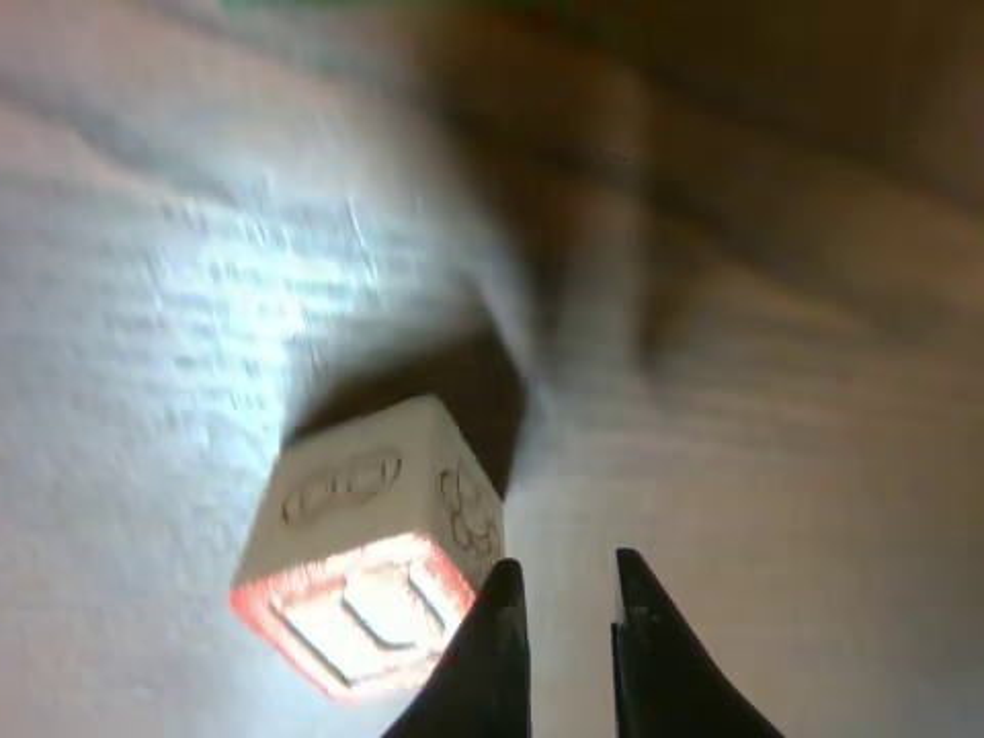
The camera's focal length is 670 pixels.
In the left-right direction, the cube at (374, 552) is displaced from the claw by 2.3 centimeters to the left.
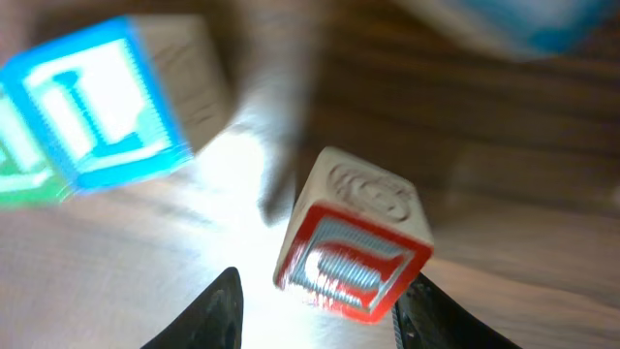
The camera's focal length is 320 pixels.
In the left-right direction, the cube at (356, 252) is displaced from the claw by 1.1 centimeters to the right.
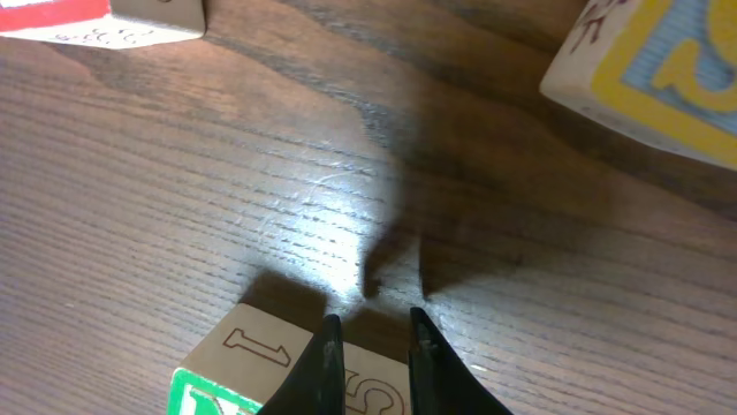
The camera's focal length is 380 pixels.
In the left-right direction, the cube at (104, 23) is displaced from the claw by 5.1 centimeters to the left.
